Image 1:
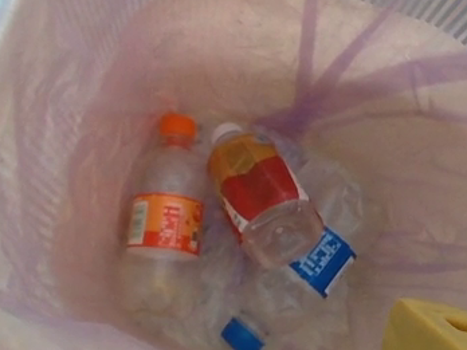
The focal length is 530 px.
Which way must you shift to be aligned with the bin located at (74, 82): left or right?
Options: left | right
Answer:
left
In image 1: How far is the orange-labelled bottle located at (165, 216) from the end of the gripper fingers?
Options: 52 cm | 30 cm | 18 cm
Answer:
30 cm
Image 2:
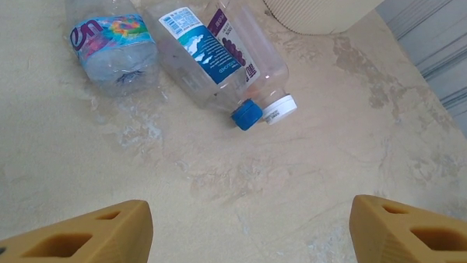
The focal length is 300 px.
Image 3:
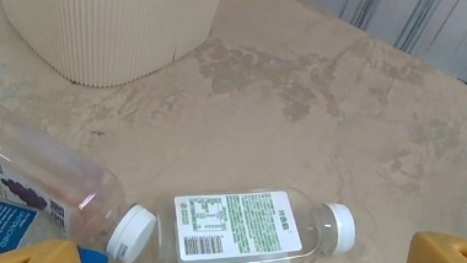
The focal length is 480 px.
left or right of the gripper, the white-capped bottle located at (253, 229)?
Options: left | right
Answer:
right
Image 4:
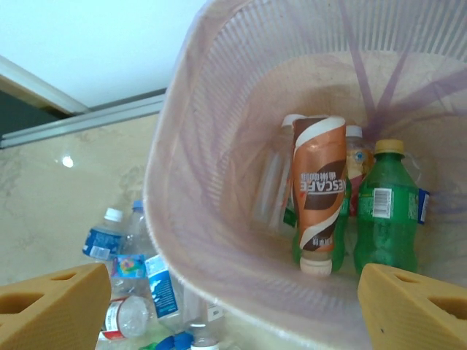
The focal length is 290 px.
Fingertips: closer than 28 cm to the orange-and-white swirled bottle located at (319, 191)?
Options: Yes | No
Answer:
Yes
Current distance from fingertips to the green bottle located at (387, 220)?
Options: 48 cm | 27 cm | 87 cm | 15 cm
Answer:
27 cm
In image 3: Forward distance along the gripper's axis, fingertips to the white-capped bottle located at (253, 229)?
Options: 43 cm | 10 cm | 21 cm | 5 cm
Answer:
21 cm
